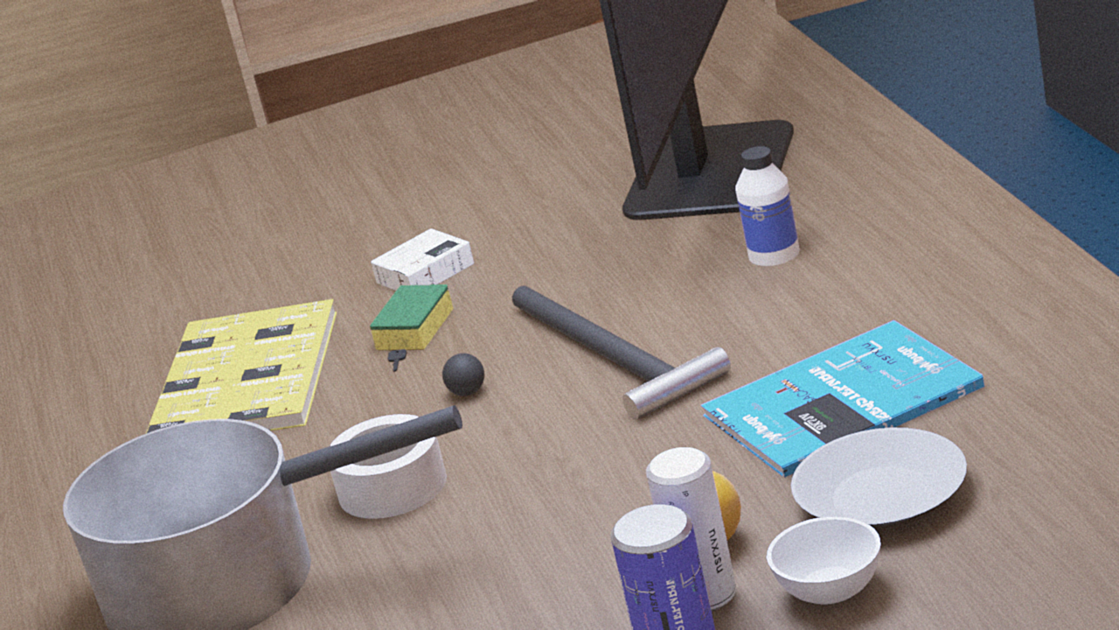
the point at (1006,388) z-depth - 7 feet
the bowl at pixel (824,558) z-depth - 7 feet
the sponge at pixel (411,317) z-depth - 8 feet
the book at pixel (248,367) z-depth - 8 feet
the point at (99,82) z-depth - 15 feet
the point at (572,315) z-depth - 8 feet
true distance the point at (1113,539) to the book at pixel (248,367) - 3 feet
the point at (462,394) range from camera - 8 feet
